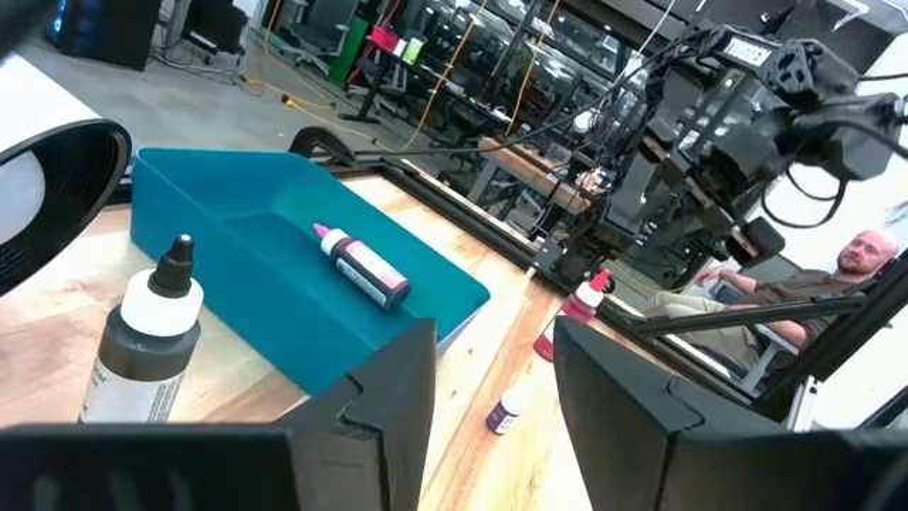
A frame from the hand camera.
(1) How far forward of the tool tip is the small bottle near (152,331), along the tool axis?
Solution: Approx. 2.4 in.
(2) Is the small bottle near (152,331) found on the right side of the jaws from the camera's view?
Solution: Nope
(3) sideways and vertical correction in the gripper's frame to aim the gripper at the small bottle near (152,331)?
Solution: Left 5.1 in; down 1.2 in.
